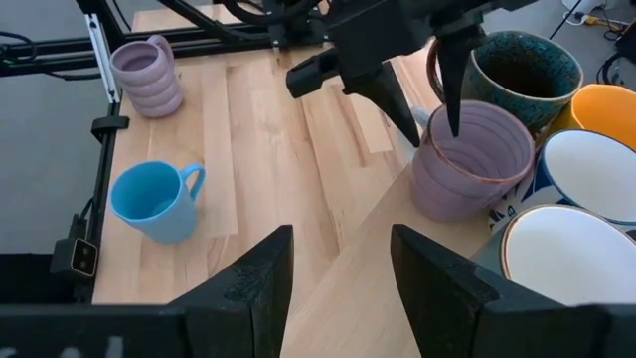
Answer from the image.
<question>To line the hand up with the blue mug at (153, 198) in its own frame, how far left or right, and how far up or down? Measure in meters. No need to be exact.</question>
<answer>The alignment correction needed for the blue mug at (153, 198) in the tool frame is 0.24 meters left and 0.13 meters down.</answer>
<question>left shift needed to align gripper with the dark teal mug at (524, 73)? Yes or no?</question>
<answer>No</answer>
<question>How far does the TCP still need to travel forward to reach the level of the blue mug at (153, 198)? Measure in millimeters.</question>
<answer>That'd be 326 millimeters.</answer>
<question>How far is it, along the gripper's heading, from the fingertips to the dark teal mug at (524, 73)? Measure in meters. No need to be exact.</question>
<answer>Looks like 0.26 meters.</answer>
